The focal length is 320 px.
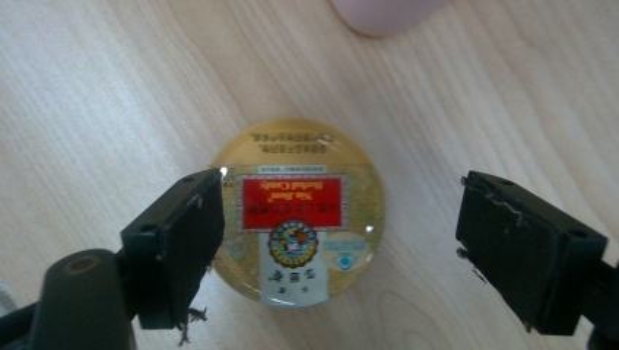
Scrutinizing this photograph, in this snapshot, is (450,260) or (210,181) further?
(450,260)

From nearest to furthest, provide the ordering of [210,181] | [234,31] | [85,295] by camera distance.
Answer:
[85,295] < [210,181] < [234,31]

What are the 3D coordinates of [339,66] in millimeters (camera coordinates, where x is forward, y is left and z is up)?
(144, -14, 50)

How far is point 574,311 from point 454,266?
84mm

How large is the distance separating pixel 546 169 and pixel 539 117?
26mm

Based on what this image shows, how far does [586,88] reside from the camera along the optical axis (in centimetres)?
15.9

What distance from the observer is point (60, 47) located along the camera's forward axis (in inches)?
5.14

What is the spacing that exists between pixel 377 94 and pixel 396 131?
2.0 cm

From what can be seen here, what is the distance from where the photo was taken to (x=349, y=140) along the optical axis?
12.0cm

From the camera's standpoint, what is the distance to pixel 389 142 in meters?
0.146

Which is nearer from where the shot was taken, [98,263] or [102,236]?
[98,263]

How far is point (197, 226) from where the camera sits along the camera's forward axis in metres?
0.079

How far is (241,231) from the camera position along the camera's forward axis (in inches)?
4.51

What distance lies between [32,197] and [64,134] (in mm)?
28

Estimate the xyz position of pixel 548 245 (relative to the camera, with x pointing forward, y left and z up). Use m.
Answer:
(0.066, -0.050, -0.015)

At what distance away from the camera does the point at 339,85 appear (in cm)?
14.4

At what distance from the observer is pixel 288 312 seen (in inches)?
5.45

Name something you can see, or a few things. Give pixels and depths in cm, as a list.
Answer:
- gold tin (305, 212): 11.7 cm
